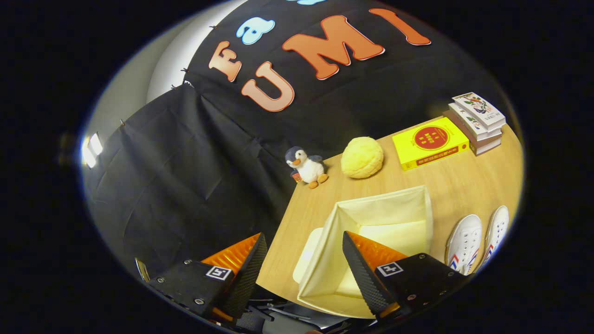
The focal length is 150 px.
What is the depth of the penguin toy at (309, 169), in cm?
70.4
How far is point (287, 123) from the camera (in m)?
0.856
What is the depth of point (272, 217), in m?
1.084
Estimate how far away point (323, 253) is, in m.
0.268
